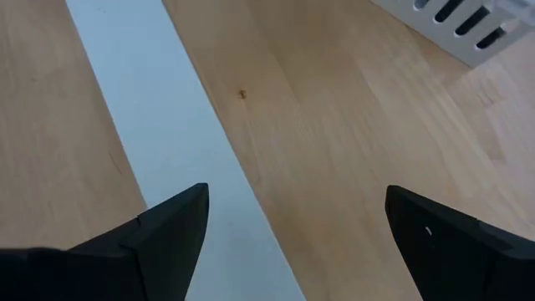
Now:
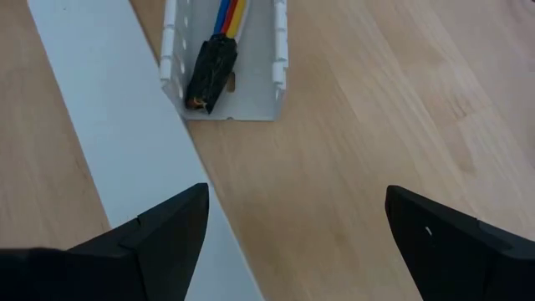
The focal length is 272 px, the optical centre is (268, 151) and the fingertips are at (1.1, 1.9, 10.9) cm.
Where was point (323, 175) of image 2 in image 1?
[351, 166]
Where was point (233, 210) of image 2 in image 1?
[266, 200]
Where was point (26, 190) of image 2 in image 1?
[66, 186]
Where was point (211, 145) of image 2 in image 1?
[239, 135]
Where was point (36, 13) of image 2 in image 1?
[74, 13]
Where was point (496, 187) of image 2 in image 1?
[527, 175]
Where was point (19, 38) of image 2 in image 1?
[60, 37]
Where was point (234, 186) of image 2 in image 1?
[264, 176]
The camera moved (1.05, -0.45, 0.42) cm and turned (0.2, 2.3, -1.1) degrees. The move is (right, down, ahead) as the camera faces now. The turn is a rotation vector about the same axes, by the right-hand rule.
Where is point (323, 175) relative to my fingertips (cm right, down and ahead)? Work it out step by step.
Match in image 1: (351, 166)
Lens distortion: small
With the camera's turn undone = (351, 166) rotated by (-0.2, -2.3, 1.1) degrees = (339, 168)
Disparity in x = 339 - 323 = 16 px
Pixels from centre = 339 - 268 = 71 px
Depth = (focal length × move right - pixels from centre × move ahead) / disparity = (272 × 1.05 - 71 × 0.42) / 16 = (285.6 - 29.82) / 16 = 255.78 / 16 = 16.0 cm
Right of the camera = (x - centre x) × depth / focal length = (323 - 268) × 16.0 / 272 = 3.2 cm
Down from the camera = (y - centre y) × depth / focal length = (175 - 151) × 16.0 / 272 = 1.4 cm
Offset = (right, down, depth) - fingertips = (3.2, 1.4, 16.0) - (1.1, 1.9, 10.9) = (2.1, -0.5, 5.1) cm
Between the fingers? no
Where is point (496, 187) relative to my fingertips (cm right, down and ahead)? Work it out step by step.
Match in image 1: (527, 175)
Lens distortion: small
With the camera's turn undone = (527, 175) rotated by (-0.2, -2.3, 1.1) degrees = (507, 180)
Disparity in x = 507 - 496 = 11 px
Pixels from centre = 507 - 268 = 239 px
Depth = (focal length × move right - pixels from centre × move ahead) / disparity = (272 × 1.05 - 239 × 0.42) / 11 = (285.6 - 100.38) / 11 = 185.22 / 11 = 16.8 cm
Right of the camera = (x - centre x) × depth / focal length = (496 - 268) × 16.8 / 272 = 14.1 cm
Down from the camera = (y - centre y) × depth / focal length = (187 - 151) × 16.8 / 272 = 2.2 cm
Offset = (right, down, depth) - fingertips = (14.1, 2.2, 16.8) - (1.1, 1.9, 10.9) = (13.0, 0.3, 5.9) cm
Between the fingers? no
